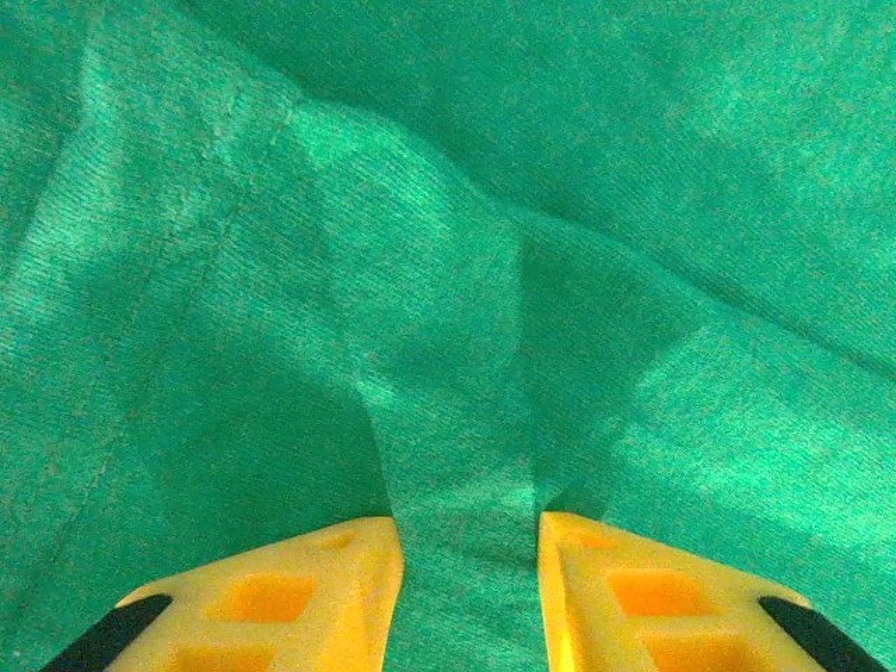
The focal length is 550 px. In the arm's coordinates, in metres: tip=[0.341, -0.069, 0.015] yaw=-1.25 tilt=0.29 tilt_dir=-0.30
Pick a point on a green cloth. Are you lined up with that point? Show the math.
Green cloth: pixel (461, 462)
Going straight down, the gripper lands at: (462, 543)
Error right in the picture ≈ -0.001 m
Error up in the picture ≈ 0.017 m
Picture right, in the arm's axes = (cos(yaw), sin(yaw)) = (cos(-1.25), sin(-1.25)) = (0.315, -0.949)
Picture up, in the arm's axes = (-sin(yaw), cos(yaw)) = (0.949, 0.315)
Move = error right · picture right + error up · picture up = -0.001 · (0.315, -0.949) + 0.017 · (0.949, 0.315) = (0.016, 0.006) m
Target = tip + move = (0.341, -0.069) + (0.016, 0.006) = (0.357, -0.063) m
Distance to move = √(0.016² + 0.006²) = 0.017 m
Lined up (within 0.02 m)? 0.017 < 0.02, so yes
